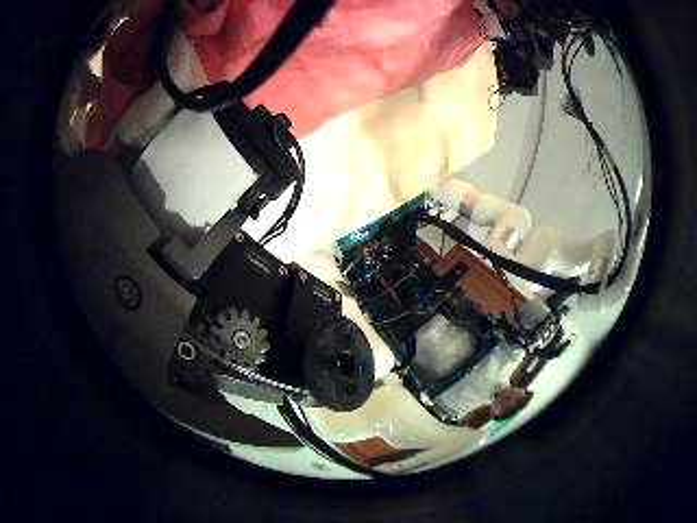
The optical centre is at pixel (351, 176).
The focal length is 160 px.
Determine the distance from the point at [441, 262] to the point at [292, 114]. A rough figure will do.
178cm.
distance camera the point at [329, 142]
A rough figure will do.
27cm.
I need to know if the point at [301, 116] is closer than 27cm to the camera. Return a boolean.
True
